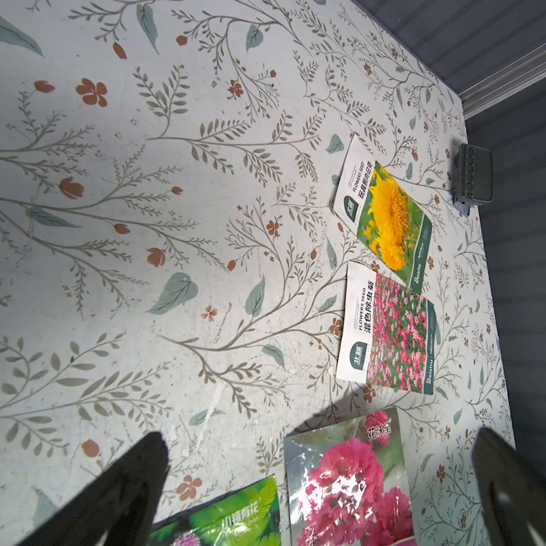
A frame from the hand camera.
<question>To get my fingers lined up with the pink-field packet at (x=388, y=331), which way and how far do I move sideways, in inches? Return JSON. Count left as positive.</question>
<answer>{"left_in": -3.3}</answer>
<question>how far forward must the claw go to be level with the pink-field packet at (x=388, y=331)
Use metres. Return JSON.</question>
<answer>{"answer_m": 0.218}</answer>
